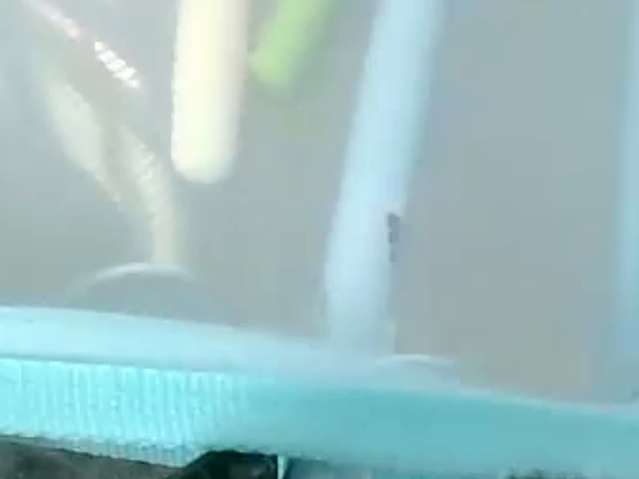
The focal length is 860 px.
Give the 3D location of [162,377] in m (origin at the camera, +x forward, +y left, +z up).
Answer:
(0.115, 0.021, -0.019)

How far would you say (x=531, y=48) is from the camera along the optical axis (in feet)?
0.58

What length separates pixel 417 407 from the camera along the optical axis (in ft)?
0.38

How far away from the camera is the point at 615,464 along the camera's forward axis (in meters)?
0.11

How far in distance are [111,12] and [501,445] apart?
0.411 feet

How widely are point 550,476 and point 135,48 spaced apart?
0.12m

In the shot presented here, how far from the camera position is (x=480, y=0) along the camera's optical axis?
0.18 metres

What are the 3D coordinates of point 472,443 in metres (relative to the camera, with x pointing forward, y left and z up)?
(0.114, -0.021, -0.028)

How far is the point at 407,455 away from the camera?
0.372ft

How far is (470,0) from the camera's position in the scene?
7.06 inches

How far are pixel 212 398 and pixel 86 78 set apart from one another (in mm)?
100

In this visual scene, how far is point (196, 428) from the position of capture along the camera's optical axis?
11.5 centimetres

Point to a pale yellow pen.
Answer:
(217, 18)

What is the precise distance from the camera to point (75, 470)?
229mm

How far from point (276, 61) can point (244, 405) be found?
8.5 centimetres
